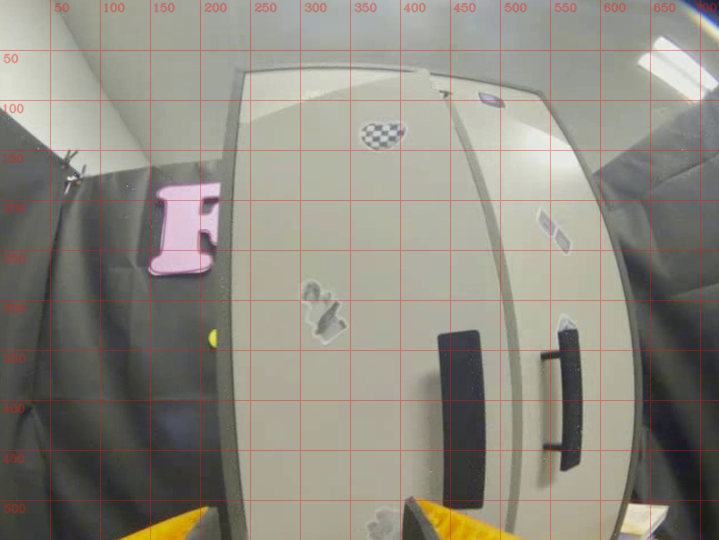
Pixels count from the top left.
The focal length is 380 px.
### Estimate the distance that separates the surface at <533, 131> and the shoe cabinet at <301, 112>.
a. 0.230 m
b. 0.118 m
b.

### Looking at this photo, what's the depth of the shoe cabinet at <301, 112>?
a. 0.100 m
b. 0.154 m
b.

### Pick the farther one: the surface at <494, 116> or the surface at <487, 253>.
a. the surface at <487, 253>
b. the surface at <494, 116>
b.

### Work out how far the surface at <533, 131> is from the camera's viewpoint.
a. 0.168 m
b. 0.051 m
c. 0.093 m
a.

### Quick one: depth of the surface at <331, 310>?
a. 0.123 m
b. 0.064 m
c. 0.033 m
a.

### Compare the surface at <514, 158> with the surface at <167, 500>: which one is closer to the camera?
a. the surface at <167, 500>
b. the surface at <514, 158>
b.

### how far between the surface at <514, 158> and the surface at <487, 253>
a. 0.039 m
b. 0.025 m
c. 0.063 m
c.

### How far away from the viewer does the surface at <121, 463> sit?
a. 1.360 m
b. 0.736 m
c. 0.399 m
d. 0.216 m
d.

